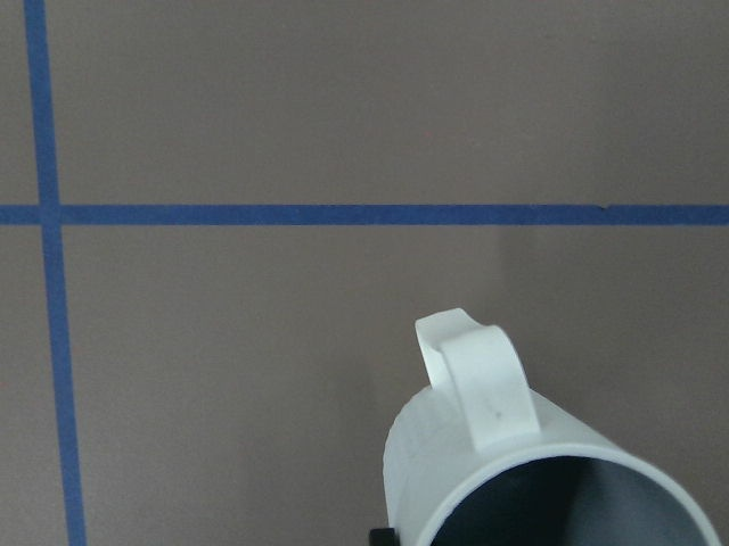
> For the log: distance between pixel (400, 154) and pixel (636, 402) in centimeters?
17.1 cm
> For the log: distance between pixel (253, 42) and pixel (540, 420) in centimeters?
20.4 cm
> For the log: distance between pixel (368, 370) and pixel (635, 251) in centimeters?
14.2 cm
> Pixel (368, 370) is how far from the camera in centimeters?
26.7 cm
